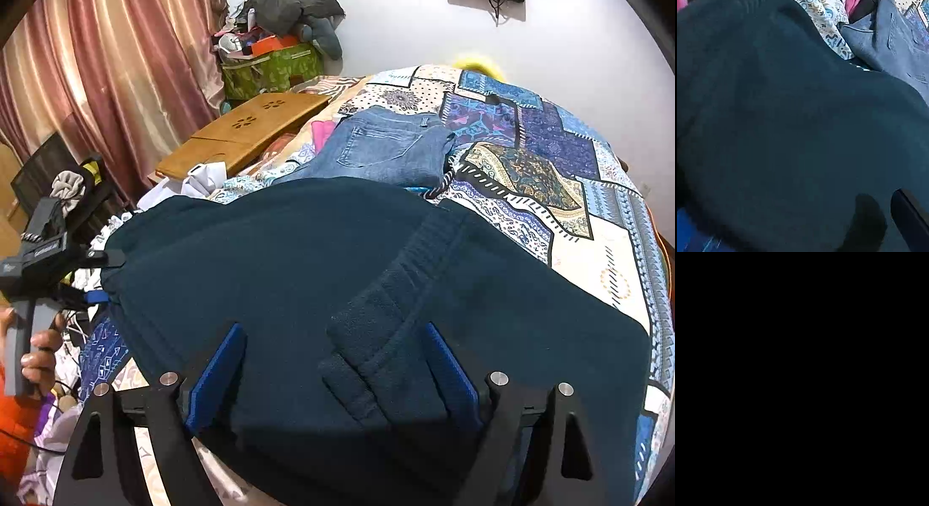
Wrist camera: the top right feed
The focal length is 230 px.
Give me the range from the camera to the spot at column 926, row 63. Answer in centimeters. -> 43.5cm
How much distance separates the camera from the spot at column 898, row 11 (centimeters)? -> 43.7cm
Which one is more distant from the lens: the spot at column 927, row 14 or the spot at column 913, row 205? -> the spot at column 927, row 14
Which sits further from the lens, the spot at column 782, row 21 or the spot at column 890, row 34? -> the spot at column 890, row 34
Say how far the spot at column 927, row 14 is from the spot at column 890, row 34. Answer in centimeters. -> 48.5cm
i need the depth for the spot at column 854, row 61
Answer in centimeters. -> 31.1cm
Between the spot at column 913, row 205 and the spot at column 854, row 61, what's the distance (centimeters)? -> 25.9cm
